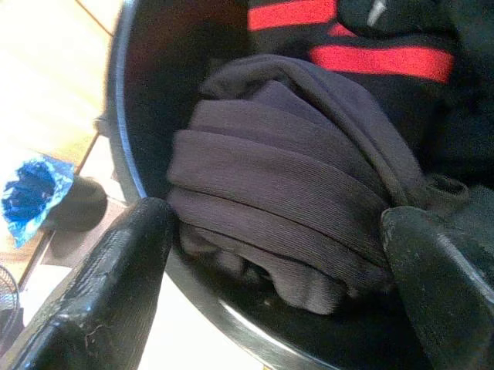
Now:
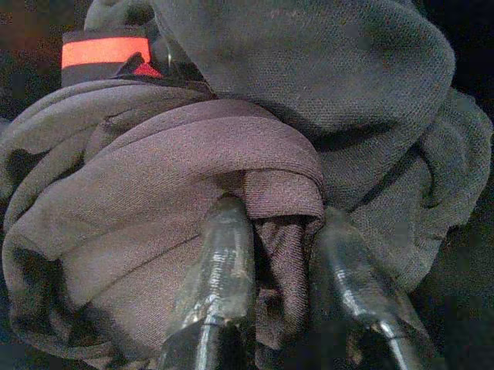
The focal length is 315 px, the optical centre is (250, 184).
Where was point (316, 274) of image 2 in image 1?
on the gripper
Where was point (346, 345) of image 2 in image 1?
on the gripper
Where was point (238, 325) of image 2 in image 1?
on the gripper
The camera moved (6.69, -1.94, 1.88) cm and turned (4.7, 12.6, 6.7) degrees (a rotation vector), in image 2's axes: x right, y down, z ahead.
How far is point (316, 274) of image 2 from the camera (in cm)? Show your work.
Same point in image 1: it moves with the camera, so can't triangulate
Depth ≈ 7.3 cm
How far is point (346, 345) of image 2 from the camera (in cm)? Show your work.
Same point in image 1: it moves with the camera, so can't triangulate
Depth ≈ 5.8 cm
